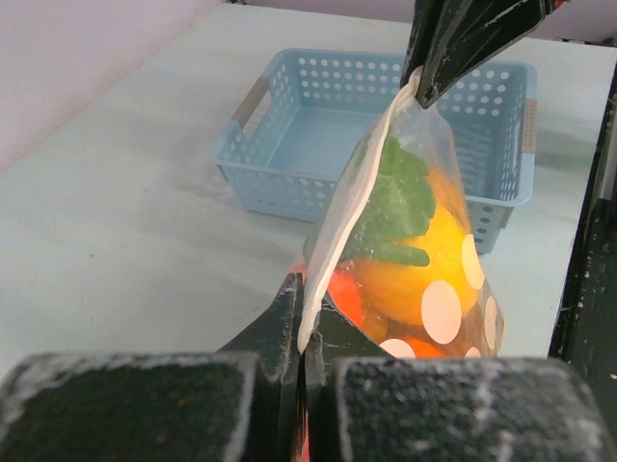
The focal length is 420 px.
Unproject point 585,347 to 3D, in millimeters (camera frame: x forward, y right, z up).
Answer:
(326, 220, -93)

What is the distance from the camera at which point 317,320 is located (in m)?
0.099

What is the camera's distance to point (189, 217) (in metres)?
0.480

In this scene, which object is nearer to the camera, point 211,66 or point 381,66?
point 381,66

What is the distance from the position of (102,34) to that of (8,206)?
0.320 m

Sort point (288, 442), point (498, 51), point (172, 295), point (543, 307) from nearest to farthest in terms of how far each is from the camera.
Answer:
point (288, 442), point (498, 51), point (543, 307), point (172, 295)

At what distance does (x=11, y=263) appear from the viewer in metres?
0.476

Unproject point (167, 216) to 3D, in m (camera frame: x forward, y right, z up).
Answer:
(0.487, -0.166, 0.018)

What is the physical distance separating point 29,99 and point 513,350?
0.695 metres

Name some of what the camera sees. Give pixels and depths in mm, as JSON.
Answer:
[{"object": "food", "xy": [400, 279], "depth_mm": 188}]

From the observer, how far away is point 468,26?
0.727ft

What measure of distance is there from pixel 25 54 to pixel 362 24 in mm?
517

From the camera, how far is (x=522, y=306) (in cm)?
35.9

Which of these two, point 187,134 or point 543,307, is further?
point 187,134

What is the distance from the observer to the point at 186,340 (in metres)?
0.383

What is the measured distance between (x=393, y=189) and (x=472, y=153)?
12.60 inches

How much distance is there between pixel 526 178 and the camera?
1.102ft

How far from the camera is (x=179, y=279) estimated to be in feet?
1.402
